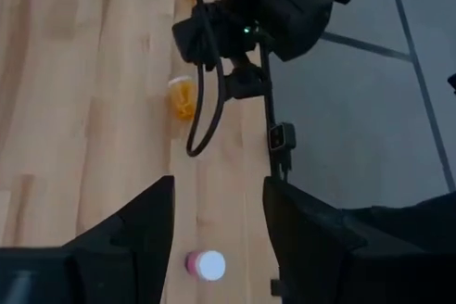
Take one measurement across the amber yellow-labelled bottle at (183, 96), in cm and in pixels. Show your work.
Actual size: about 8.7 cm
Edge pixels: (180, 76), (188, 120)
Size in the image = sqrt((188 - 180)^2 + (120 - 76)^2) = 45 px
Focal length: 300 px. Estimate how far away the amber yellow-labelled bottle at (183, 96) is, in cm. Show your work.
Distance from the camera = focal length * actual size / size in the image = 300 * 8.7 / 45 = 58.0 cm
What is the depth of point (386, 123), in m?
1.999
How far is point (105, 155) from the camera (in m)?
0.488
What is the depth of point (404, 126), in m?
2.051
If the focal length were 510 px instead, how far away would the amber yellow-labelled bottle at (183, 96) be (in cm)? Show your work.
Distance from the camera = focal length * actual size / size in the image = 510 * 8.7 / 45 = 98.6 cm
